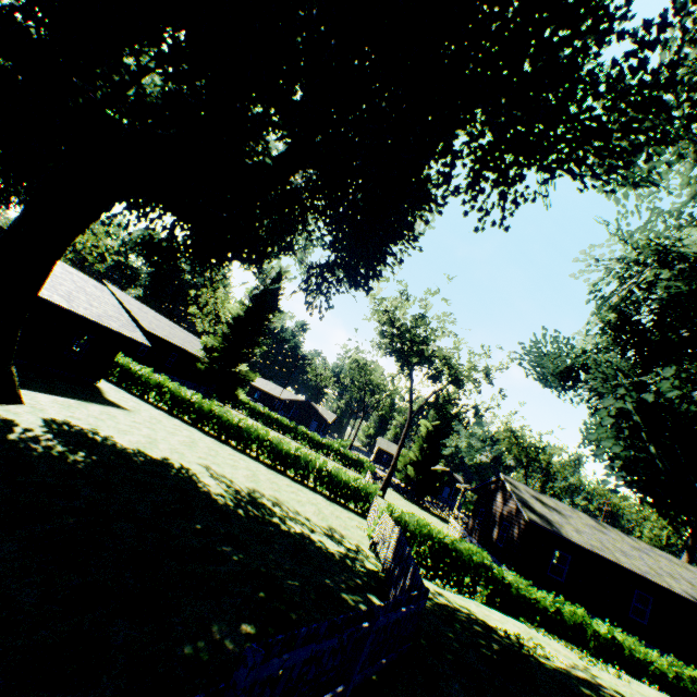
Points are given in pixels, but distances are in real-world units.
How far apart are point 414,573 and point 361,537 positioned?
1047cm

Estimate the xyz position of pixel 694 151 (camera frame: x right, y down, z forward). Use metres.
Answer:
(11.81, -6.72, 11.91)

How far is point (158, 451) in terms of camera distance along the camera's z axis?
49.2 feet

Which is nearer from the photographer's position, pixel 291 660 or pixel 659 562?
pixel 291 660

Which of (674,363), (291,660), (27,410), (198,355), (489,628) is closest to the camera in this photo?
(291,660)

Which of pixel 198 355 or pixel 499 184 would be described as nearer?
pixel 499 184

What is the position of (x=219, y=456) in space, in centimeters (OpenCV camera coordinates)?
(-712, 598, 1922)

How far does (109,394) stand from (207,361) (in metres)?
22.6

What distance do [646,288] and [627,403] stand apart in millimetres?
5663

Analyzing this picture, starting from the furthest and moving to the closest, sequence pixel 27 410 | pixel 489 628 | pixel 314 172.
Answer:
pixel 314 172 > pixel 27 410 > pixel 489 628

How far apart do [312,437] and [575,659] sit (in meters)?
40.7

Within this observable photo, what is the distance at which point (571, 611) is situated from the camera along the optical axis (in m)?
14.7

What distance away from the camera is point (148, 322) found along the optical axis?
1328 inches

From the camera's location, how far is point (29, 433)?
1064 cm

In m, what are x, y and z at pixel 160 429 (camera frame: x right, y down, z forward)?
(-10.12, 4.37, 18.78)

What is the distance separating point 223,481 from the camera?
15.3 meters

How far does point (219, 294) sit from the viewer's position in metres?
65.6

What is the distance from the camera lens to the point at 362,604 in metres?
7.82

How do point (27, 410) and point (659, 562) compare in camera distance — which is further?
point (659, 562)

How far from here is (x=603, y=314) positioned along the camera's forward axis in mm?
18984

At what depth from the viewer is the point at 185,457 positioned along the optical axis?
16.0 metres

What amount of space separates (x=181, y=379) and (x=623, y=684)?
43.3 metres

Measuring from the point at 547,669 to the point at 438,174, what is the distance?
15616mm
